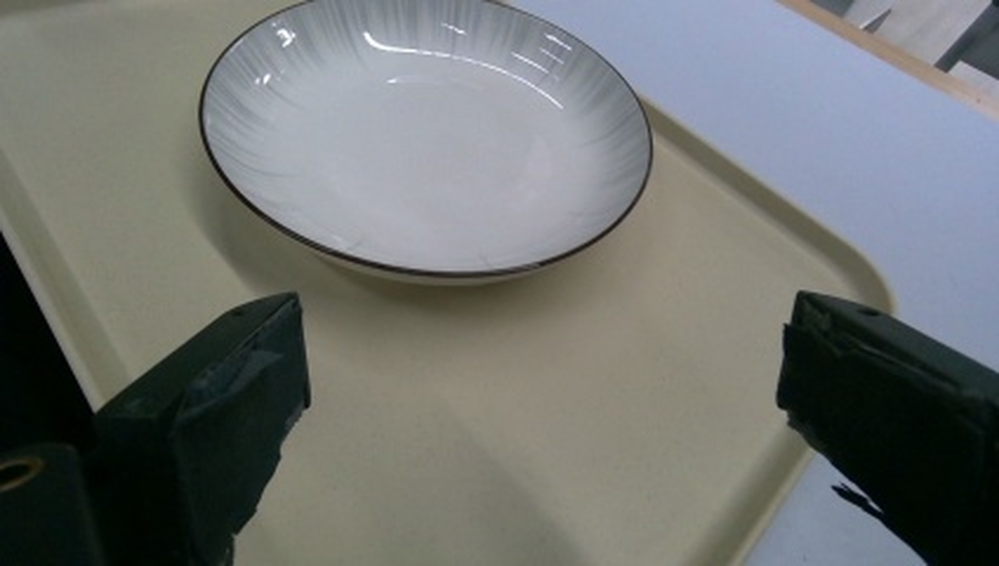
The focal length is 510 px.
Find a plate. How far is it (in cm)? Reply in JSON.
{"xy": [425, 130], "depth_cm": 24.0}
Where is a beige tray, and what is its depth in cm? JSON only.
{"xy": [543, 425], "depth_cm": 17.2}
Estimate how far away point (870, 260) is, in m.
0.23
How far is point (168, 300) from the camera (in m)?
0.18
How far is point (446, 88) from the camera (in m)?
0.26
